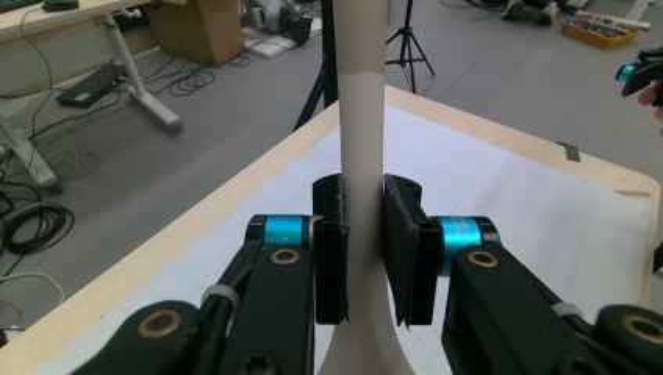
Need depth of the spatula handle at column 360, row 117 from the camera.
0.3 feet
camera to the point at column 626, row 99 distance pls
6.3 feet
What's the distance from my viewpoint to the point at column 166, row 149?
5.4 feet
please estimate depth for the point at column 272, row 192
1.8 feet
What's farther from the viewpoint: the point at column 530, row 344 or the point at column 512, row 74?
the point at column 512, row 74
Please report the distance between the lens and the point at column 557, row 110.
6.1 feet
Estimate the distance between the camera and the point at column 14, row 255.
4.0 feet
Please determine how far apart the spatula handle at column 360, row 117 and the point at column 512, row 74 are.
8.0 feet
